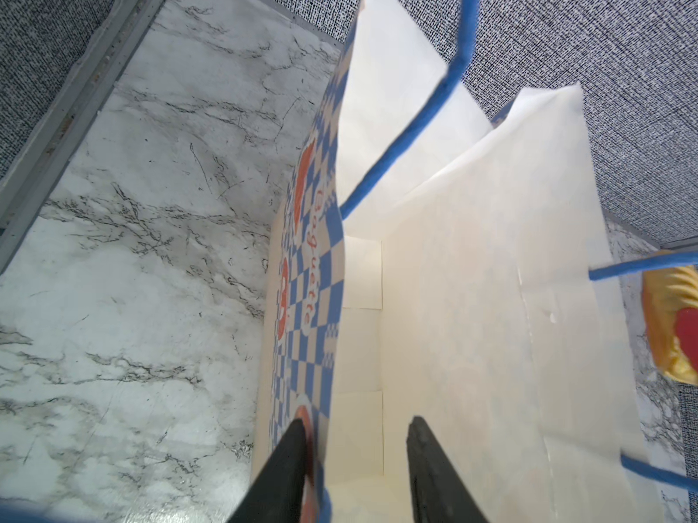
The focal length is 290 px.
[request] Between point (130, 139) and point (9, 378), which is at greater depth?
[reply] Point (130, 139).
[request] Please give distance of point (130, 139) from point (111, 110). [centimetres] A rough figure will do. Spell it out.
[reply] Three centimetres.
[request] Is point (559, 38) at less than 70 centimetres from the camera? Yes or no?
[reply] Yes.
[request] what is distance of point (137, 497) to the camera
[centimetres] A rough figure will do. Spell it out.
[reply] Twenty-six centimetres.
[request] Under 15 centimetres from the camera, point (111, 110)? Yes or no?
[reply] No.
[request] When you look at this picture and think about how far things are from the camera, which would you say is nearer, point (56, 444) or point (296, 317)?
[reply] Point (296, 317).
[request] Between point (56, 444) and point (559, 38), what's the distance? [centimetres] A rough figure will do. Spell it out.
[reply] Seventy-two centimetres.
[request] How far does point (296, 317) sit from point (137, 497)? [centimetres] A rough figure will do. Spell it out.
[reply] Twenty-eight centimetres.
